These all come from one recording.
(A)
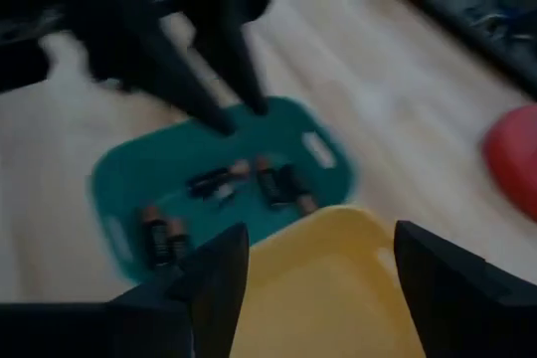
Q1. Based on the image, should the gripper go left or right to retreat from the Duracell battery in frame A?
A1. right

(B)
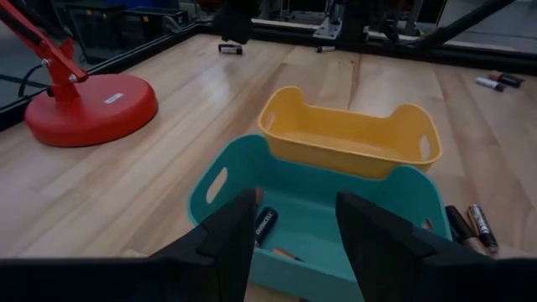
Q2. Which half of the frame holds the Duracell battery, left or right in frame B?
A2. right

